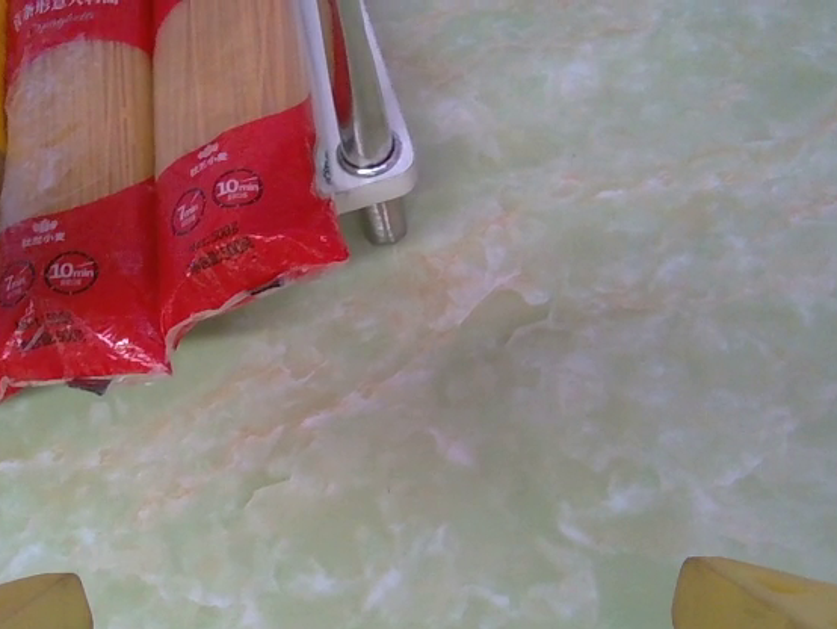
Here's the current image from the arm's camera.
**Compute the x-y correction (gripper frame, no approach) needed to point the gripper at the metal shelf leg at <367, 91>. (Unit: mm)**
Left: 2 mm; up: 73 mm.

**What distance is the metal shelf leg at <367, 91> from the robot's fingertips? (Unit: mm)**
206 mm.

